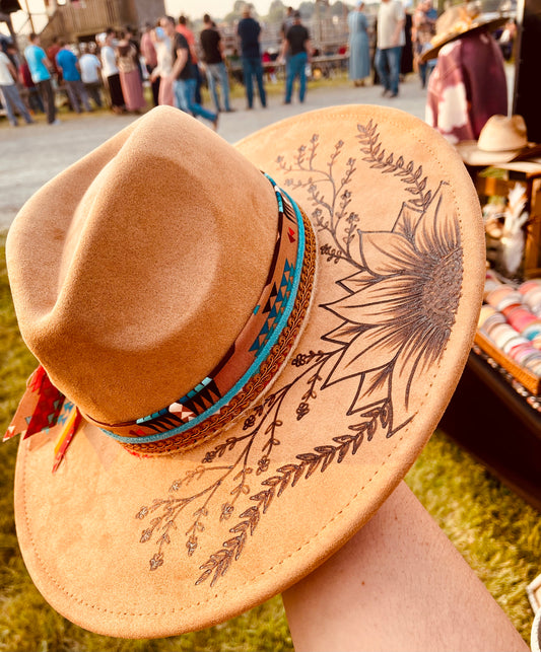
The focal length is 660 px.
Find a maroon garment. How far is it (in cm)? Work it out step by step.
Pixel: (467, 87)
Endpoints: (450, 141), (484, 31)
Apparent span = sqrt((484 - 450)^2 + (141 - 31)^2) = 115 px
Physical span: about 49.9 cm
Distance from the camera = focal length * physical span / apparent span = 660 * 49.9 / 115 = 286.4 cm
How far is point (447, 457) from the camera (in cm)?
245.3
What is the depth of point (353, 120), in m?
1.583
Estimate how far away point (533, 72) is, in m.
2.957
